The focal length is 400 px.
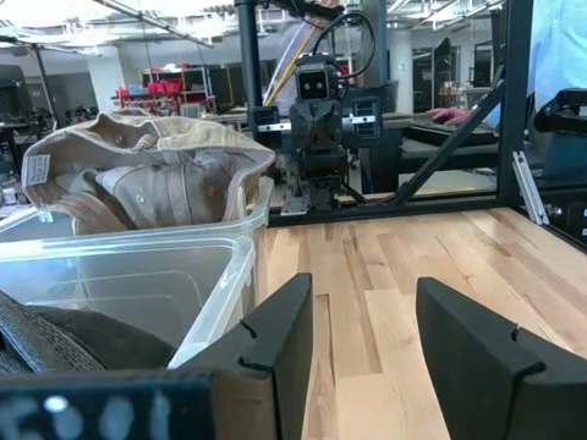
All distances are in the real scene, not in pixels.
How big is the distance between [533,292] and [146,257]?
36.9cm

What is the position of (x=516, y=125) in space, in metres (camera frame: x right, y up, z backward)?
(0.358, 0.152, -0.600)

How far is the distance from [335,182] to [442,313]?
1.706 ft

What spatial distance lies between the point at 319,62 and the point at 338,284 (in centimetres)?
29.3

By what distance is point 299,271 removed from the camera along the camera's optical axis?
46.1cm

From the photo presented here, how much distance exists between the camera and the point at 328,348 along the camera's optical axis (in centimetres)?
33.7

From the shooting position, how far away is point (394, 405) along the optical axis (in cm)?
27.5

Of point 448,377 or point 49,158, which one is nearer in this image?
point 448,377

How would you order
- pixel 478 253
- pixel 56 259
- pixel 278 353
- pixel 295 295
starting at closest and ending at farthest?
pixel 278 353, pixel 295 295, pixel 56 259, pixel 478 253

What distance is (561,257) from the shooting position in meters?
0.43

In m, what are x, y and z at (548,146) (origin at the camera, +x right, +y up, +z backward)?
(0.478, 0.139, -0.695)

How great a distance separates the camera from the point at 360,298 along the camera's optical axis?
398 millimetres

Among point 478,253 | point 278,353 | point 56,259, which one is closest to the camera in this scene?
point 278,353

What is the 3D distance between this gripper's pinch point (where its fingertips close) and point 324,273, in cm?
34.4

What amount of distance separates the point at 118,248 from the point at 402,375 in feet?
0.83

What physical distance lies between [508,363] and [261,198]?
1.135 feet

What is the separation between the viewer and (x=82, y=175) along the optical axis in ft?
1.30

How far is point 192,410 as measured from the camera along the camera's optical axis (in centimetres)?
3.7

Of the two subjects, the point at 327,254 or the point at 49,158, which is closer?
the point at 49,158

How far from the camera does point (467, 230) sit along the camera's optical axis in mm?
516

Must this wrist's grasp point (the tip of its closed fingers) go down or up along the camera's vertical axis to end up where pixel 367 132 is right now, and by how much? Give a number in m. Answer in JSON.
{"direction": "up", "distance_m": 0.143}

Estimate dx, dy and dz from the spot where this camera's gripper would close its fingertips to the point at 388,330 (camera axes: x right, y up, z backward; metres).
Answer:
(0.064, -0.079, -0.240)

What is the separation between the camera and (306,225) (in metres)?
0.58

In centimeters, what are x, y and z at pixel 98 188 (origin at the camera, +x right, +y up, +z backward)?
(-18.7, 3.0, -40.2)

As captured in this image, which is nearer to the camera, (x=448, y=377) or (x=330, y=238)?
(x=448, y=377)

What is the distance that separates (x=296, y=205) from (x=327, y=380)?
1.117 ft

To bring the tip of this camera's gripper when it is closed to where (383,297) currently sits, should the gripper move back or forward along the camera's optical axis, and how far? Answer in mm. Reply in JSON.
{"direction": "forward", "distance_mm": 287}
